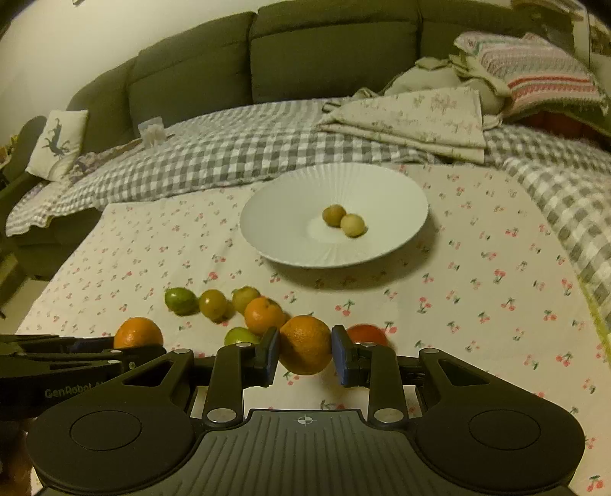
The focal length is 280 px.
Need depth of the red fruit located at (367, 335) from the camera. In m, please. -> 0.195 m
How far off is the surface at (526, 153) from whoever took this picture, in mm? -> 372 mm
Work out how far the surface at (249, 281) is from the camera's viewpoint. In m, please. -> 0.301 m
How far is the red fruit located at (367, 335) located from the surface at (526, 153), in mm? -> 465 mm
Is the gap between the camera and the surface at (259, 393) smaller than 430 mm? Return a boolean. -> true
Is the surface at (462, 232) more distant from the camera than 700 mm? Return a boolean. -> false
